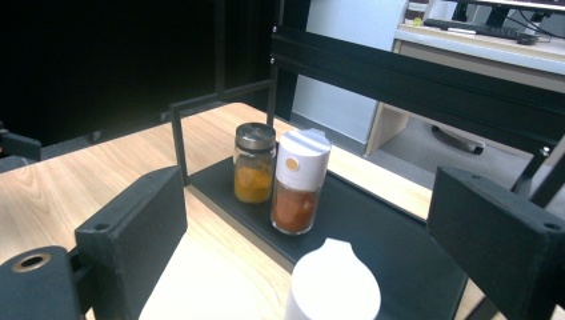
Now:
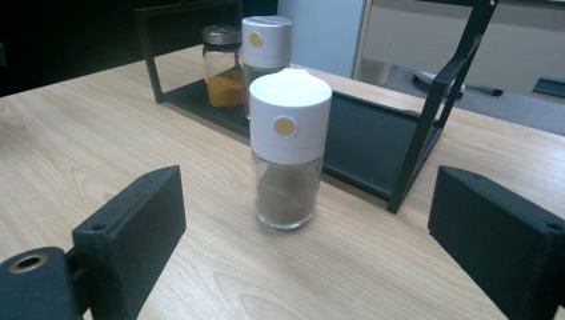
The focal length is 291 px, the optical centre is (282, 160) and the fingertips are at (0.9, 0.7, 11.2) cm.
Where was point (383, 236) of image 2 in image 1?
out of view
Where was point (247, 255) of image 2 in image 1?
out of view
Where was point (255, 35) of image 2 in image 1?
[292, 160]
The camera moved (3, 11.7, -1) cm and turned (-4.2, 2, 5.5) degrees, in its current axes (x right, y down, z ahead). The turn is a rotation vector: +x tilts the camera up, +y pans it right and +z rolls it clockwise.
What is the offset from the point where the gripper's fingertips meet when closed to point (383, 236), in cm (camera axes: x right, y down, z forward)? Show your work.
In image 1: out of view, so can't triangulate
Estimated depth ≈ 27.1 cm
Right of the camera = (x − centre x) × depth / focal length = (383 − 282) × 27.1 / 291 = 9.4 cm
Down from the camera = (y − centre y) × depth / focal length = (236 − 160) × 27.1 / 291 = 7.1 cm
Offset = (right, down, depth) − fingertips = (9.4, 7.1, 27.1) − (0.9, 0.7, 11.2) = (8.5, 6.4, 15.9) cm
Between the fingers? no
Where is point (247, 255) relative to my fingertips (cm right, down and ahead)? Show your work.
In image 1: out of view, so can't triangulate
Estimated depth ≈ 25.0 cm
Right of the camera = (x − centre x) × depth / focal length = (247 − 282) × 25.0 / 291 = -3.0 cm
Down from the camera = (y − centre y) × depth / focal length = (255 − 160) × 25.0 / 291 = 8.2 cm
Offset = (right, down, depth) − fingertips = (-3.0, 8.2, 25.0) − (0.9, 0.7, 11.2) = (-3.9, 7.5, 13.8) cm
Between the fingers? no
